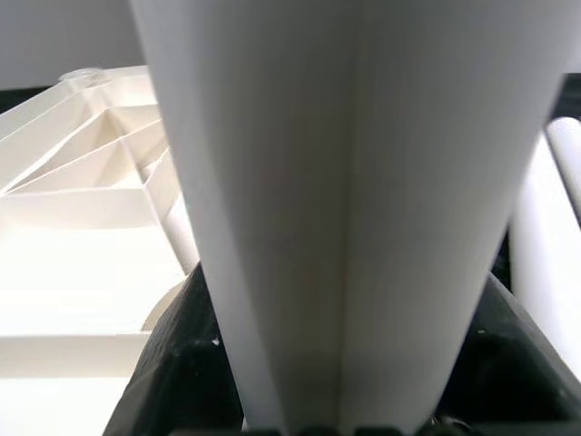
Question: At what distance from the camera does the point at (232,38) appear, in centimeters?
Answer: About 4.2 centimeters

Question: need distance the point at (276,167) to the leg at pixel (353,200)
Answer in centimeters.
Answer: About 1.1 centimeters

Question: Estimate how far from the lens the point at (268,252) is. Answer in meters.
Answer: About 0.055 meters

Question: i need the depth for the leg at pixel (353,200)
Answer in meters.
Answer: About 0.050 meters

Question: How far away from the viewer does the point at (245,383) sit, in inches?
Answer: About 2.4 inches

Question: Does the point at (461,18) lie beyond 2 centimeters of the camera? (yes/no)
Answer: Yes

